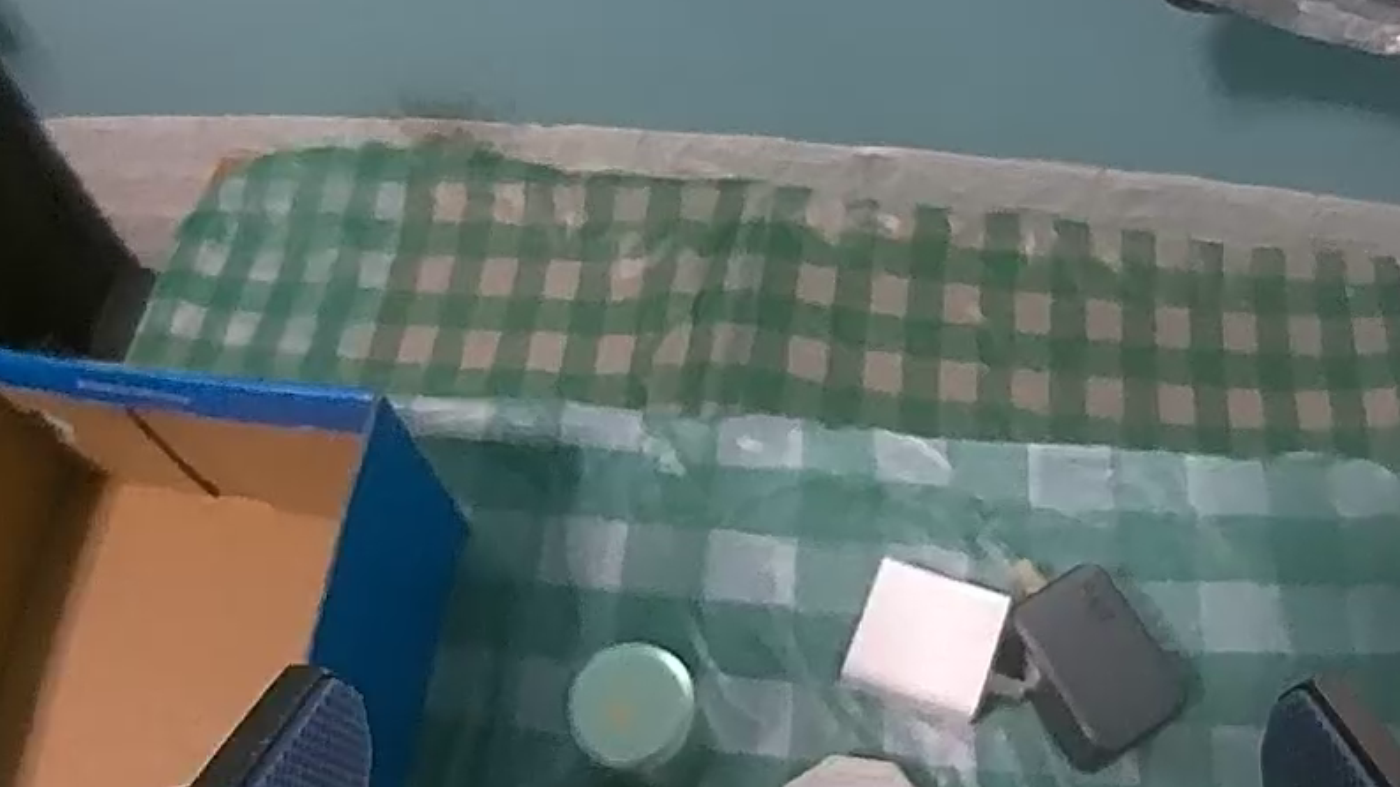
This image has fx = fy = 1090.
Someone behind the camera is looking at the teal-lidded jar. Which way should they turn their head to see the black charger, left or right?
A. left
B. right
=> B
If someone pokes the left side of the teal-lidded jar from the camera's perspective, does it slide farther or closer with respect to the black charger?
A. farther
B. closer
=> B
